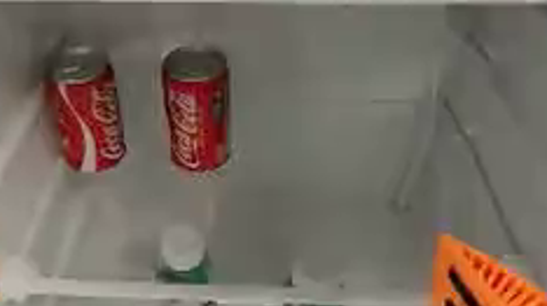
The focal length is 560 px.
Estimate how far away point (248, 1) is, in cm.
27.1
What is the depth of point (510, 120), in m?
0.440
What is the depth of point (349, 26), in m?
0.553
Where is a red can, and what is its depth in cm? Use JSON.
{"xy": [197, 75], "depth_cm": 46.2}
